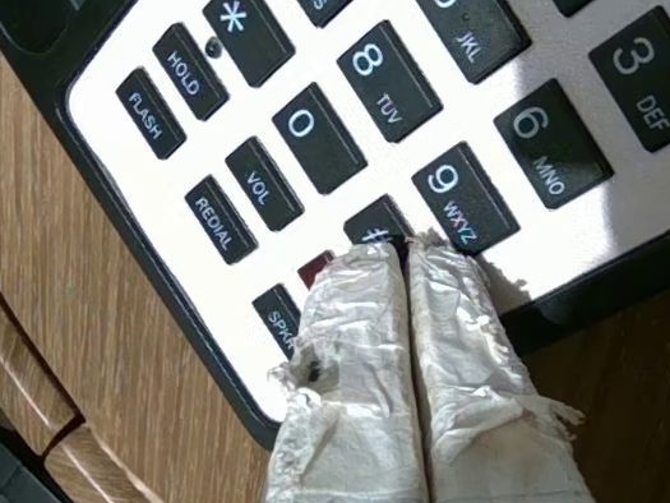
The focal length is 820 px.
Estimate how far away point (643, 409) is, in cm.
16.0
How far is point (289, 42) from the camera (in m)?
0.13
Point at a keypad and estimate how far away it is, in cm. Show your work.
Location: (380, 70)
Edges: (360, 38), (415, 127)
Size in pixels = √((415 − 360)² + (127 − 38)²) = 105 px
True size ≈ 1.5 cm
Depth = focal length × true size ÷ size in pixels = 820 × 1.5 ÷ 105 = 11.7 cm
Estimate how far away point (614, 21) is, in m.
0.10
